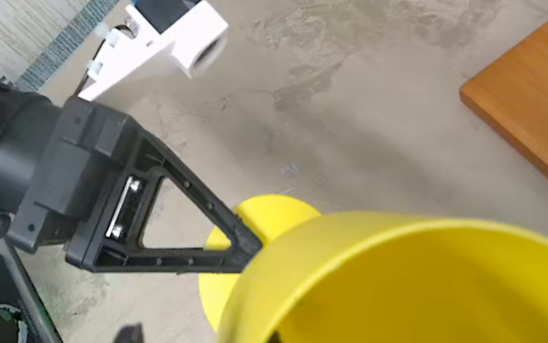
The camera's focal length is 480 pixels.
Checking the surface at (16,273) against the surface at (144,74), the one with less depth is the surface at (144,74).
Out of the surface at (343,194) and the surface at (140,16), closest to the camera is the surface at (140,16).
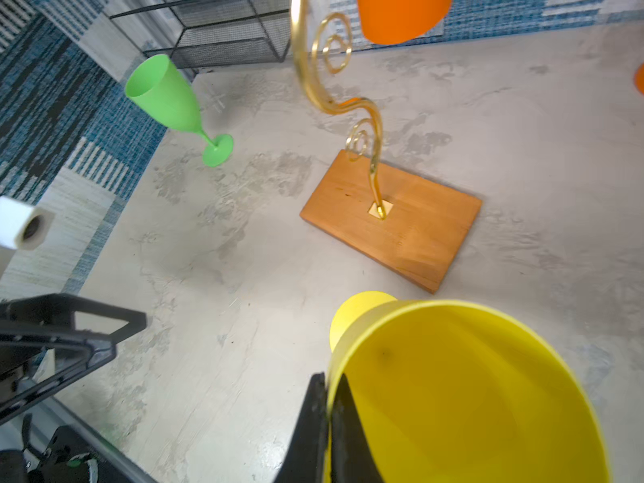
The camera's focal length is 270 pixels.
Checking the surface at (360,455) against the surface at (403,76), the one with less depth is the surface at (360,455).
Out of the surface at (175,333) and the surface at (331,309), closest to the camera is the surface at (331,309).
